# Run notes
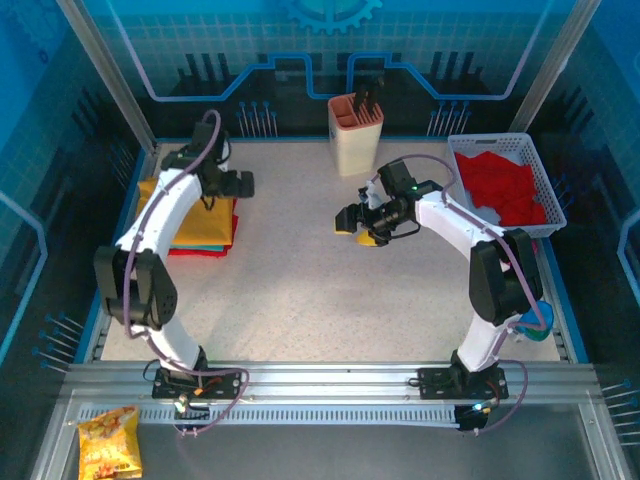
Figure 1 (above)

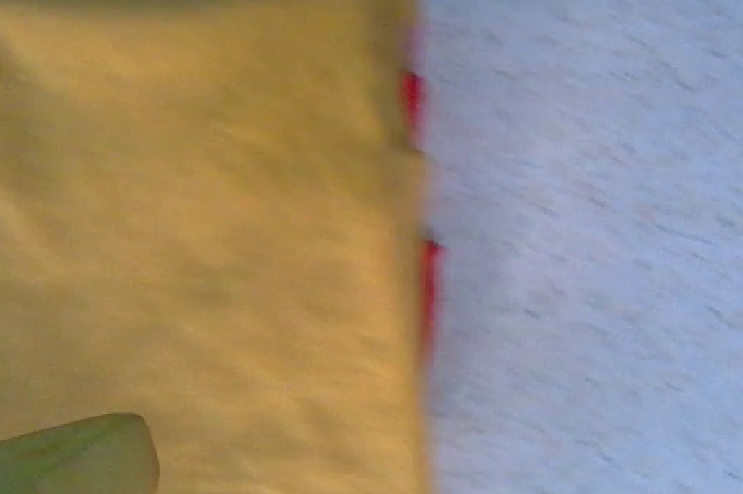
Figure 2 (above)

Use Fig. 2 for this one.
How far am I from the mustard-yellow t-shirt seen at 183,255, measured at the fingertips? 11.5 cm.
